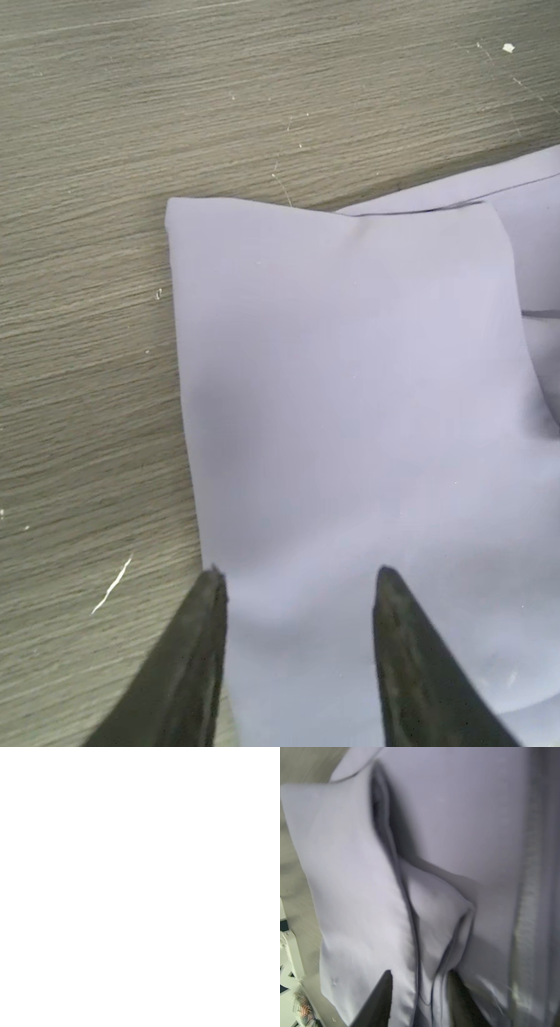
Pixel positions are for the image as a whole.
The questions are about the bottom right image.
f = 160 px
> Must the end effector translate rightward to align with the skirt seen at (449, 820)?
Yep.
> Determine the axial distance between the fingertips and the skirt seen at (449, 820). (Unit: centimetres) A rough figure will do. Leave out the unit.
1
